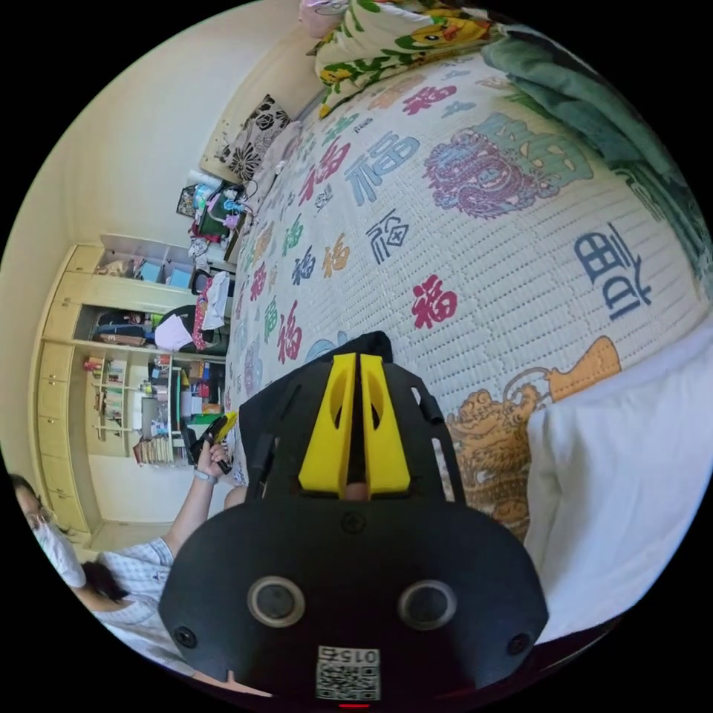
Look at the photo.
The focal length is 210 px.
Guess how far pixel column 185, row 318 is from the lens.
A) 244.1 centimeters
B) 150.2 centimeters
B) 150.2 centimeters

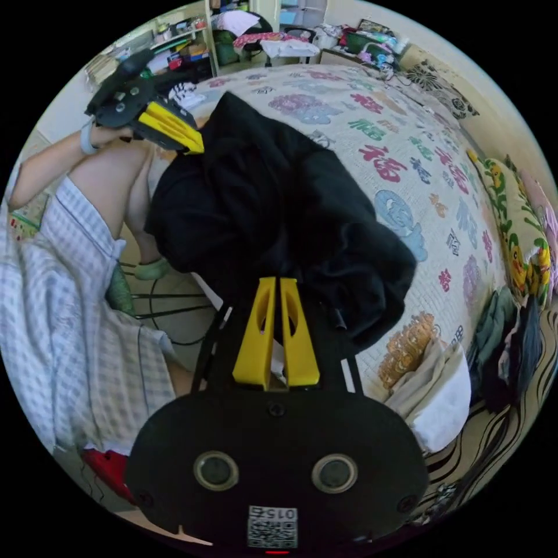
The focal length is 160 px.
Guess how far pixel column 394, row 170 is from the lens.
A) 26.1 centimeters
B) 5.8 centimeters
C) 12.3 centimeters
A) 26.1 centimeters

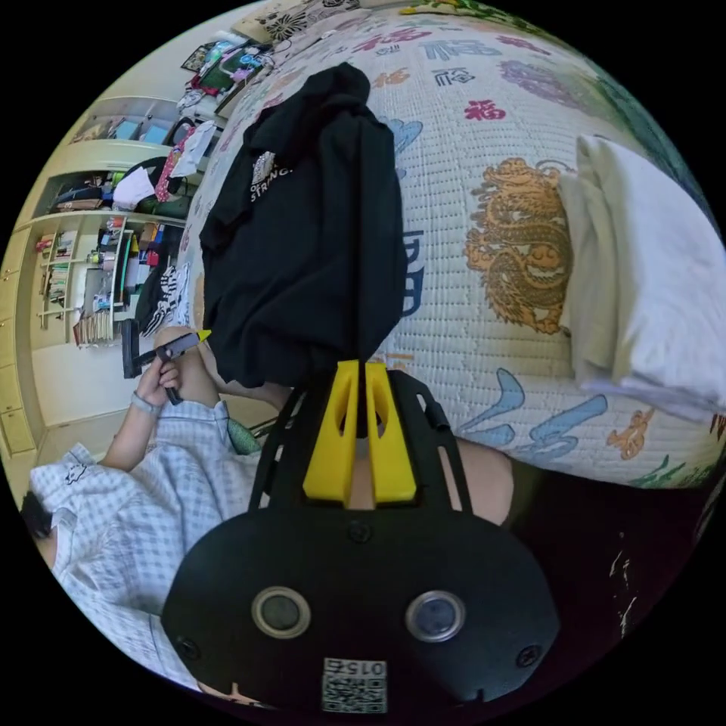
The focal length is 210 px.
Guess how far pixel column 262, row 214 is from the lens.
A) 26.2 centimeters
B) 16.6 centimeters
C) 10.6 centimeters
A) 26.2 centimeters

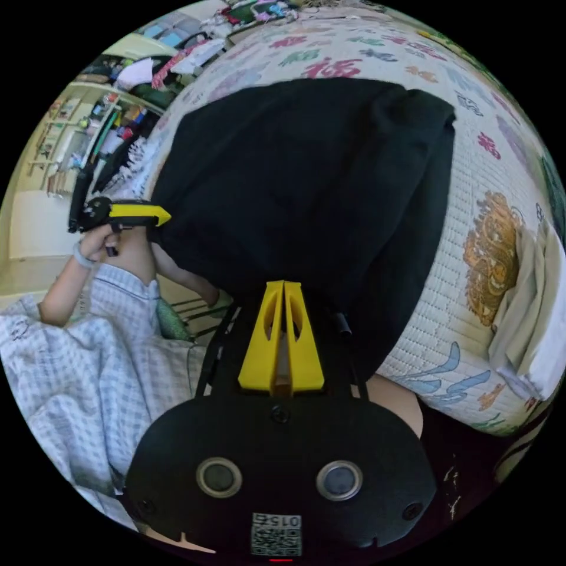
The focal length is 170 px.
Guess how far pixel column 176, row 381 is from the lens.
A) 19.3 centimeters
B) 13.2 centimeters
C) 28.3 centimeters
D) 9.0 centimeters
A) 19.3 centimeters

